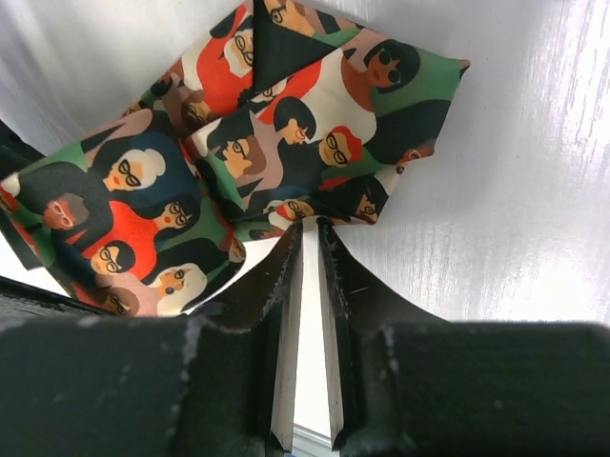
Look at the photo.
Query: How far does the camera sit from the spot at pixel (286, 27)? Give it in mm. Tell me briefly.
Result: From the viewpoint of this photo, the spot at pixel (286, 27) is 121mm away.
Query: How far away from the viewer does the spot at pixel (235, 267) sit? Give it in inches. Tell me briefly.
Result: From where the picture was taken, the spot at pixel (235, 267) is about 6.0in away.
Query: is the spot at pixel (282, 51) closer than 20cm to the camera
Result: yes
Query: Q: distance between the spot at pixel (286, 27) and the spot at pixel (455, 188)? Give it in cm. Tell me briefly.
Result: The distance from the spot at pixel (286, 27) to the spot at pixel (455, 188) is 7.6cm.
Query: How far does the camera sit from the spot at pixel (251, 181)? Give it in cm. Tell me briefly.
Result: Relative to the camera, the spot at pixel (251, 181) sits at a depth of 14.1cm.
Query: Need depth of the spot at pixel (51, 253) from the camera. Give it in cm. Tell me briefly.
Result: From where the picture was taken, the spot at pixel (51, 253) is about 14.1cm away.
